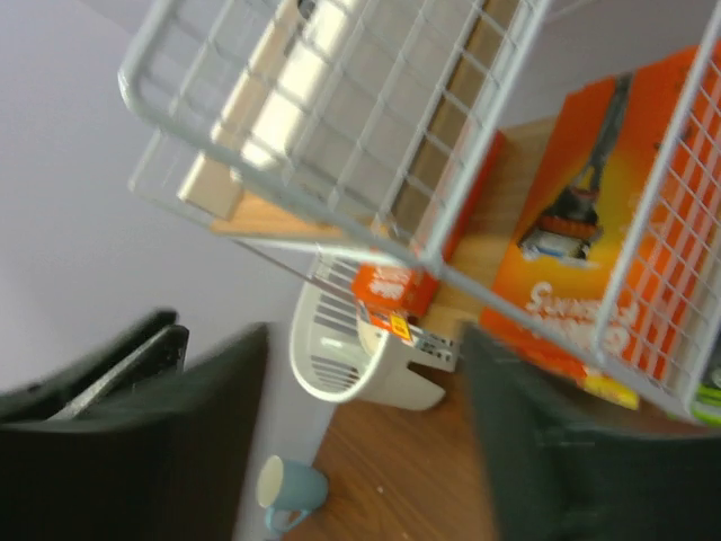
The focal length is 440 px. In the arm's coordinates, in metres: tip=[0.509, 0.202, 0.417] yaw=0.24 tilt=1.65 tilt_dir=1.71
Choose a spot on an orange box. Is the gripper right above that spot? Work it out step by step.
Orange box: pixel (571, 228)
Going straight down, the gripper lands at: (565, 433)
Offset right in the picture ≈ 0.046 m
Offset up in the picture ≈ 0.101 m
Picture right, in the arm's axes = (cos(yaw), sin(yaw)) = (cos(0.24), sin(0.24)) = (0.971, 0.238)
Picture up, in the arm's axes = (-sin(yaw), cos(yaw)) = (-0.238, 0.971)
Move = offset right × picture right + offset up × picture up = 0.046 × (0.971, 0.238) + 0.101 × (-0.238, 0.971) = (0.021, 0.109) m
Goal = tip + move = (0.509, 0.202) + (0.021, 0.109) = (0.530, 0.311) m
Distance to move = √(0.021² + 0.109²) = 0.111 m
Lined up (within 0.02 m)? 0.111 ≥ 0.02, so no
